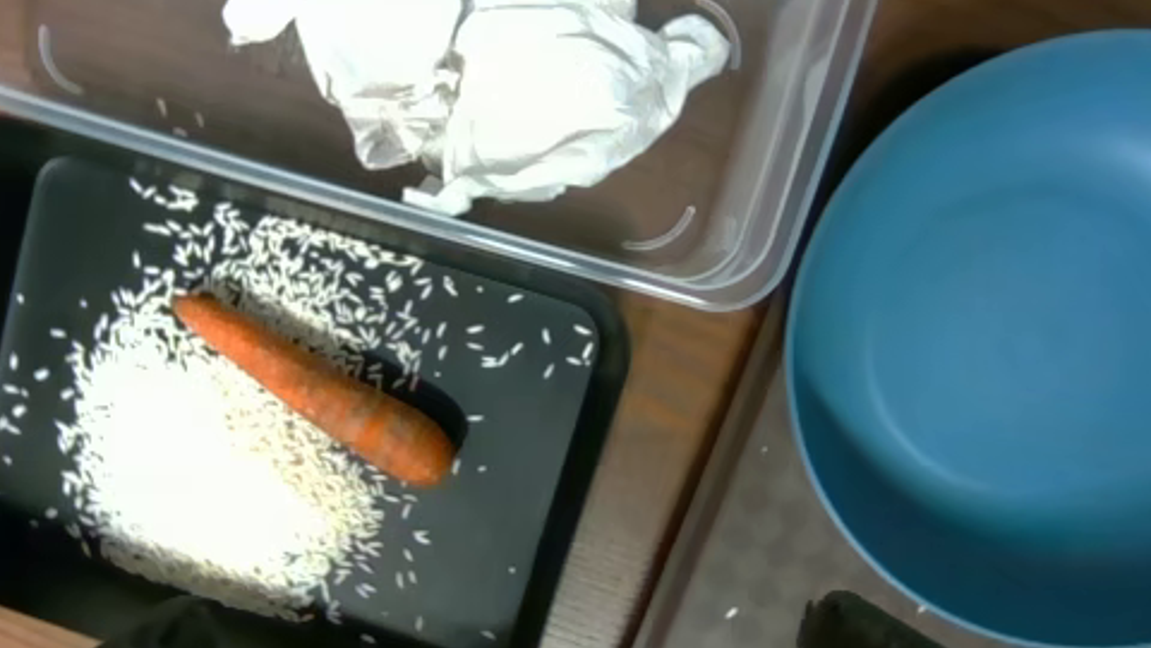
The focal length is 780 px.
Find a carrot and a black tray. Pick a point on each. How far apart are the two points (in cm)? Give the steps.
Carrot: at (368, 421), depth ≈ 30.0 cm
Black tray: at (1, 553), depth ≈ 34.1 cm
Difference in the image plane ≈ 18.1 cm
Depth difference = 34.1 − 30.0 = 4.1 cm
Straight-line distance = √(difference in the image plane² + depth difference²) = √(18.1² + 4.1²) = 18.6 cm
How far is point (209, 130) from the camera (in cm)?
32.5
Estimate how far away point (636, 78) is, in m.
0.28
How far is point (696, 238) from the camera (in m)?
0.31
